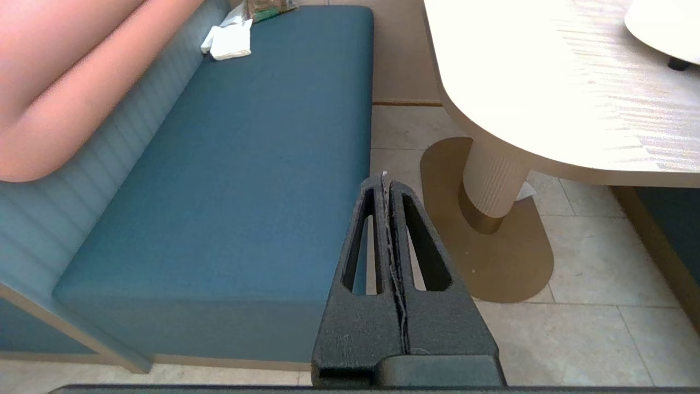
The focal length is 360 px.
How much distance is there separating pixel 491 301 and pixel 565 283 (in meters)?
0.244

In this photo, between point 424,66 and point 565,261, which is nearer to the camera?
point 565,261

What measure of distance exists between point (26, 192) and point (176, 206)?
21.1 cm

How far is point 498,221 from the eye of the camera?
3.607 feet

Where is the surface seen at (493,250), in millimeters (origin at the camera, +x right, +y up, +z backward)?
(437, -152, -1088)

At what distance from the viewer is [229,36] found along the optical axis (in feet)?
3.662

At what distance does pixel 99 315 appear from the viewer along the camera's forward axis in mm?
621

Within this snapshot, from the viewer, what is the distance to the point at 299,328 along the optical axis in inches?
24.99

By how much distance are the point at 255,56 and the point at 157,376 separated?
896 mm

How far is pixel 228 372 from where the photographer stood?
0.872 meters

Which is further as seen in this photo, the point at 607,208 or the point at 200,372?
the point at 607,208

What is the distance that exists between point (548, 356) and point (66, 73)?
3.867ft

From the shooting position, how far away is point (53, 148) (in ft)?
1.724

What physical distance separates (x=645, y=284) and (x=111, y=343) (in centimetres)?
139.2

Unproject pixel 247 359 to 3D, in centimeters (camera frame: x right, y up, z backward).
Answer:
(-23.3, -36.3, -80.9)

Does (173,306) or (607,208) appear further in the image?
(607,208)

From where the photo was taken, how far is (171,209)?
0.663 m

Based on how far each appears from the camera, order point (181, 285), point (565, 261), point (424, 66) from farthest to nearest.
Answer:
point (424, 66), point (565, 261), point (181, 285)

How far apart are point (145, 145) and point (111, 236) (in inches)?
10.31

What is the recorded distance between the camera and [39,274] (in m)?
0.548

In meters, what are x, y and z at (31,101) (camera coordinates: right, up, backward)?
(-0.447, 0.139, -0.499)

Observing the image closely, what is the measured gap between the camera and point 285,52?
105.7cm

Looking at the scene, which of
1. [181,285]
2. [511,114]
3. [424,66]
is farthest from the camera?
[424,66]
